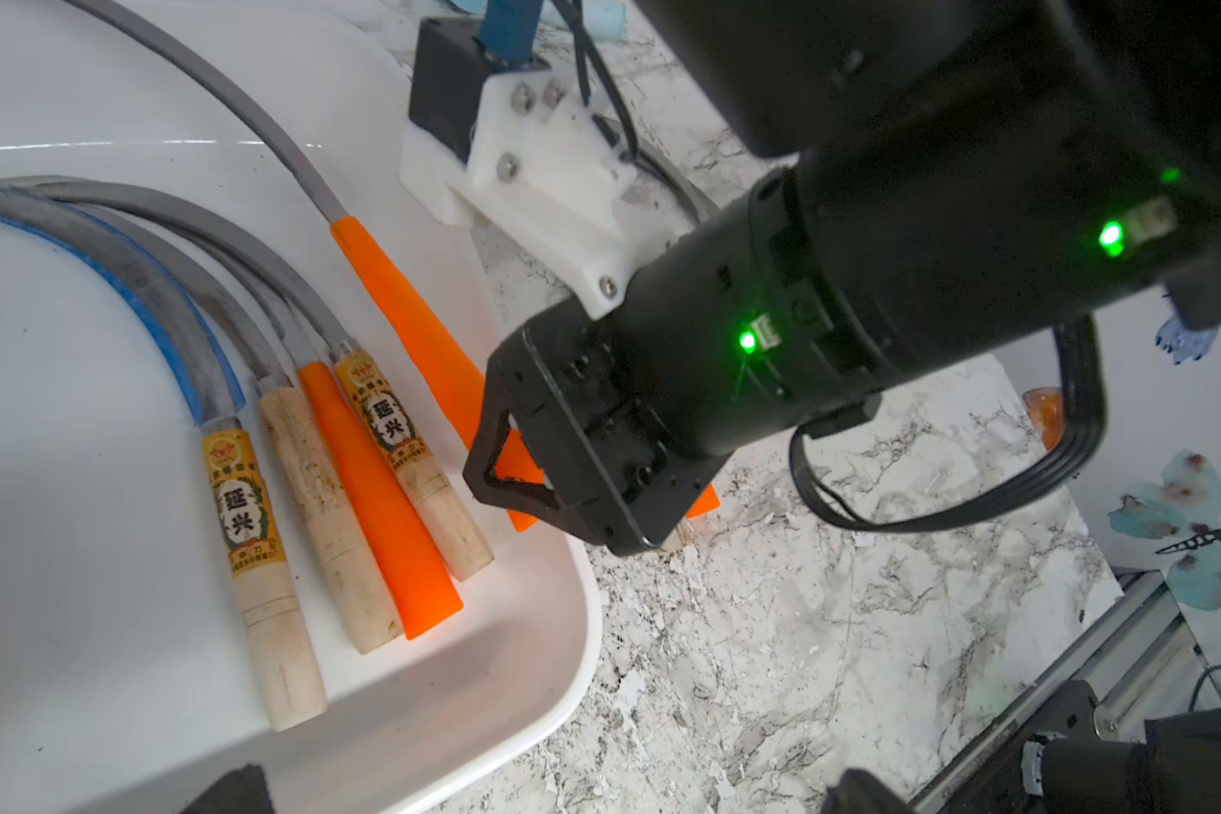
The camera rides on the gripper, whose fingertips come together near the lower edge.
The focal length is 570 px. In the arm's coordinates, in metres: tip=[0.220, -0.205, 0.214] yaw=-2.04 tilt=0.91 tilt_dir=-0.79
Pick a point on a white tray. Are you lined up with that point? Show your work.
White tray: at (24, 681)
Spot straight below the gripper: (375, 739)
Offset right in the picture ≈ -0.139 m
Offset up in the picture ≈ 0.022 m
Picture right, in the arm's axes = (cos(yaw), sin(yaw)) = (cos(-2.04), sin(-2.04)) = (-0.452, -0.892)
Picture up, in the arm's axes = (-sin(yaw), cos(yaw)) = (0.892, -0.452)
Move = offset right · picture right + offset up · picture up = -0.139 · (-0.452, -0.892) + 0.022 · (0.892, -0.452) = (0.082, 0.114) m
Target = tip + move = (0.220, -0.205) + (0.082, 0.114) = (0.302, -0.091) m
Length of the move = √(0.082² + 0.114²) = 0.140 m
Lined up (within 0.02 m)? 0.140 ≥ 0.02, so no
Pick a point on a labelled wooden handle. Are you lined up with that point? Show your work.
Labelled wooden handle: at (362, 597)
Spot straight below the gripper: (375, 739)
Offset right in the picture ≈ -0.015 m
Offset up in the picture ≈ 0.058 m
Picture right, in the arm's axes = (cos(yaw), sin(yaw)) = (cos(-2.04), sin(-2.04)) = (-0.452, -0.892)
Picture up, in the arm's axes = (-sin(yaw), cos(yaw)) = (0.892, -0.452)
Move = offset right · picture right + offset up · picture up = -0.015 · (-0.452, -0.892) + 0.058 · (0.892, -0.452) = (0.059, -0.013) m
Target = tip + move = (0.220, -0.205) + (0.059, -0.013) = (0.279, -0.218) m
Length of the move = √(0.059² + (-0.013)²) = 0.060 m
Lined up (within 0.02 m)? 0.060 ≥ 0.02, so no
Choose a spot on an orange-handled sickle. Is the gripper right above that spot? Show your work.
Orange-handled sickle: at (402, 543)
Spot straight below the gripper: (375, 739)
Offset right in the picture ≈ 0.003 m
Offset up in the picture ≈ 0.083 m
Picture right, in the arm's axes = (cos(yaw), sin(yaw)) = (cos(-2.04), sin(-2.04)) = (-0.452, -0.892)
Picture up, in the arm's axes = (-sin(yaw), cos(yaw)) = (0.892, -0.452)
Move = offset right · picture right + offset up · picture up = 0.003 · (-0.452, -0.892) + 0.083 · (0.892, -0.452) = (0.073, -0.040) m
Target = tip + move = (0.220, -0.205) + (0.073, -0.040) = (0.293, -0.245) m
Length of the move = √(0.073² + (-0.040)²) = 0.083 m
Lined up (within 0.02 m)? 0.083 ≥ 0.02, so no
